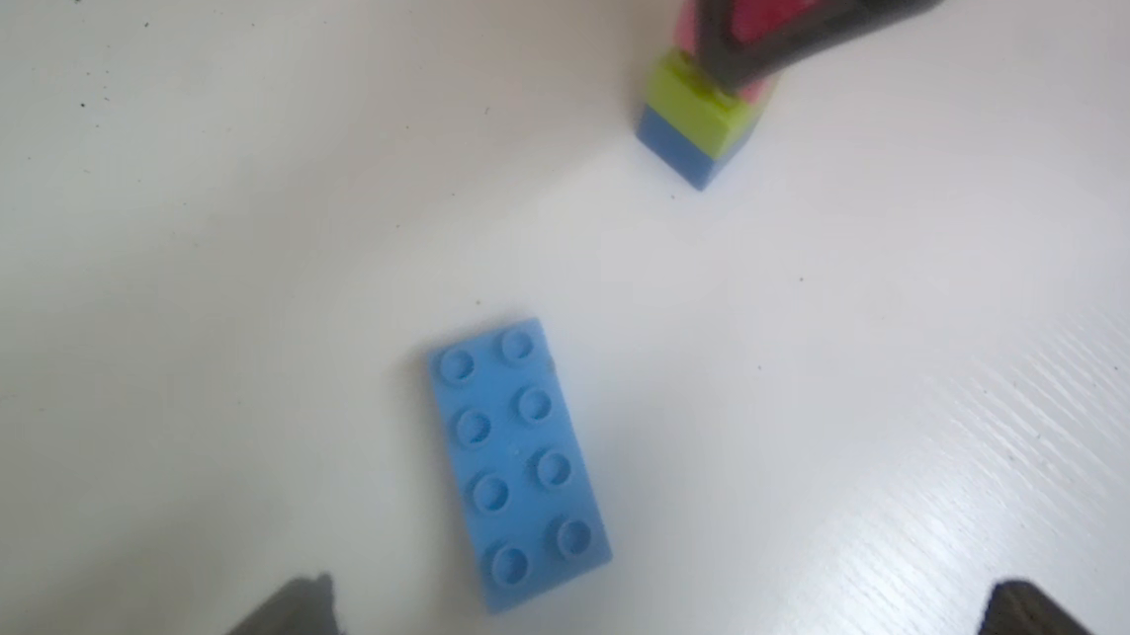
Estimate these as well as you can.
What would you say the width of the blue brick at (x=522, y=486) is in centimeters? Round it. 3cm
